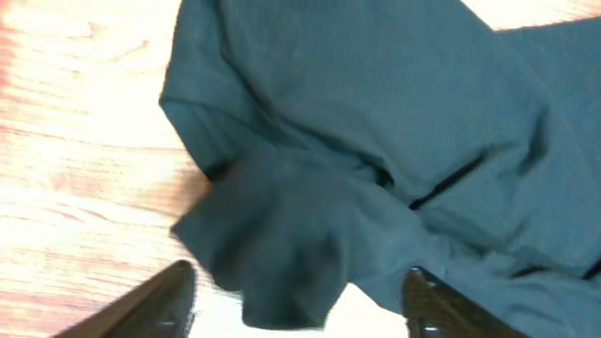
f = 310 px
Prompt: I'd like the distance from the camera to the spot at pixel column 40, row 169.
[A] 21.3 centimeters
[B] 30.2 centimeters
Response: A

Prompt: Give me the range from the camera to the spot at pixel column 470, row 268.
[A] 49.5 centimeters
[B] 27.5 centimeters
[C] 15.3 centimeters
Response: B

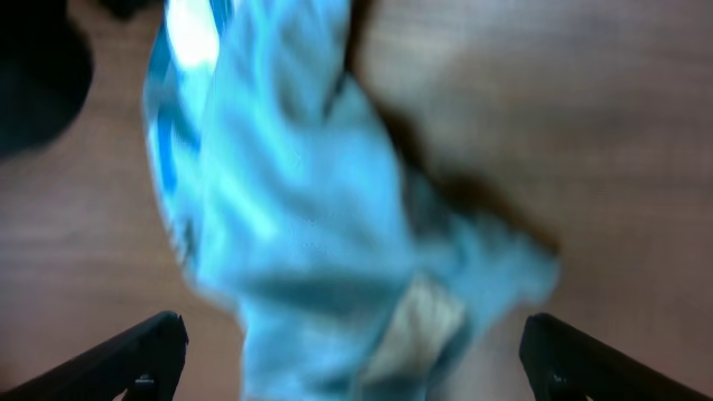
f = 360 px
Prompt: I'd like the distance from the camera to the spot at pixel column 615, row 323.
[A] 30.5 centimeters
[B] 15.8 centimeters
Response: B

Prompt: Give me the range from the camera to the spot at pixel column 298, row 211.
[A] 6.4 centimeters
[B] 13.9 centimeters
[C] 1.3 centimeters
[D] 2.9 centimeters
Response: B

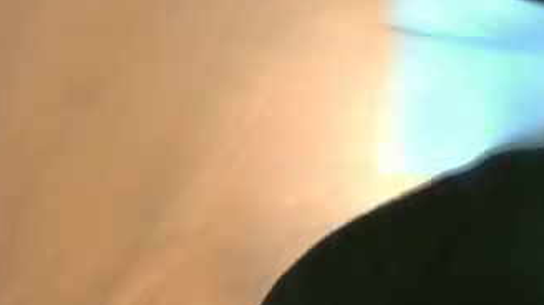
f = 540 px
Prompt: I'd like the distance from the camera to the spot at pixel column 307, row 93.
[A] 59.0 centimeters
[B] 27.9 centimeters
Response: B

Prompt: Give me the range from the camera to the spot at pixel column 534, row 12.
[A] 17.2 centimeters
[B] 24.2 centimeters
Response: B

